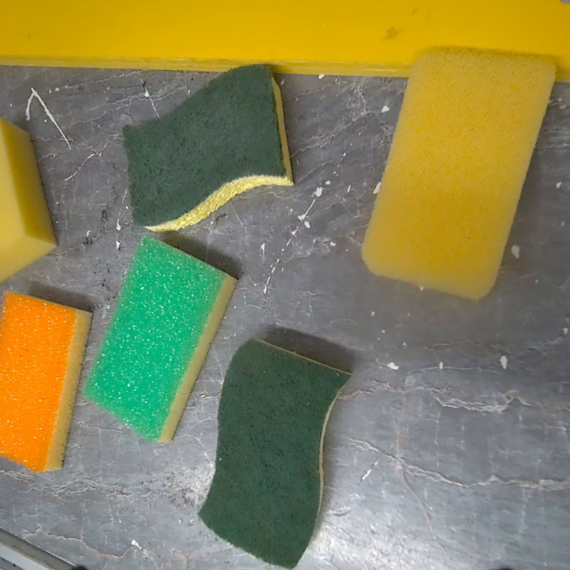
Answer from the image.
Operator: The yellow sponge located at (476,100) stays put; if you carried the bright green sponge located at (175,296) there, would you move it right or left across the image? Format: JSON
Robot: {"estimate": "right"}
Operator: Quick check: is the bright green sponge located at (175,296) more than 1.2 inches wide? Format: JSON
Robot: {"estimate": true}
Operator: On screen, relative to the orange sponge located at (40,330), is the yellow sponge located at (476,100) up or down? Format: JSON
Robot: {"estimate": "up"}
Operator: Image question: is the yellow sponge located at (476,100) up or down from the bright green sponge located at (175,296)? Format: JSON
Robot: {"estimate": "up"}
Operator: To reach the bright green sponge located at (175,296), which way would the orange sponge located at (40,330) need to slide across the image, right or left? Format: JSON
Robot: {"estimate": "right"}
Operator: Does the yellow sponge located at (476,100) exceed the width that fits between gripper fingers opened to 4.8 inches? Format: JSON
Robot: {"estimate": false}
